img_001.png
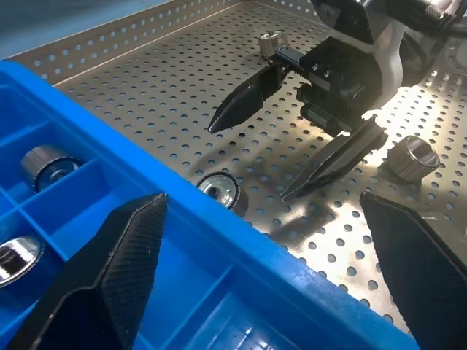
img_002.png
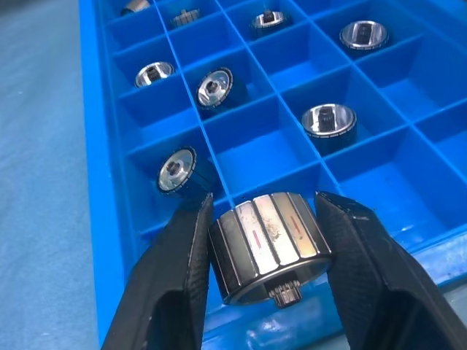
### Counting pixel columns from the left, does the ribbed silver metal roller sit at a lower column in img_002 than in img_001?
Yes

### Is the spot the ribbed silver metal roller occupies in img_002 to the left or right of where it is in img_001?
Left

